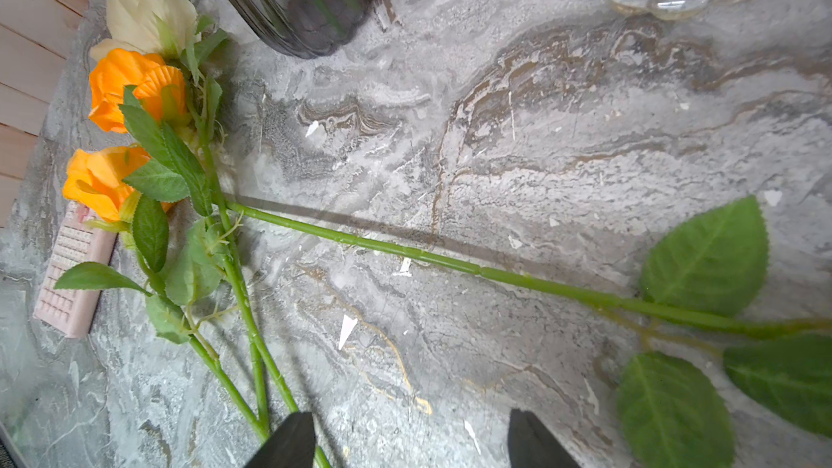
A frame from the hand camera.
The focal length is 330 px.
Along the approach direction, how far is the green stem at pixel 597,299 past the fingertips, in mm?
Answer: 56 mm.
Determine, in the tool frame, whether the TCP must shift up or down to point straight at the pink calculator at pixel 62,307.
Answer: Down.
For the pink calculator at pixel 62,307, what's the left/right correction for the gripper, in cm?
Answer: Left by 32.3 cm.
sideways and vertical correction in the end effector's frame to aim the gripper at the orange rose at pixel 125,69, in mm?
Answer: Left by 211 mm, then up by 82 mm.
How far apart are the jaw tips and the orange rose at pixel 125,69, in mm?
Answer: 305 mm.
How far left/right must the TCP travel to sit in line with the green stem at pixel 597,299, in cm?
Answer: Right by 7.8 cm.
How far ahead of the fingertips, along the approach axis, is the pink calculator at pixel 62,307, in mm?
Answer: 181 mm.
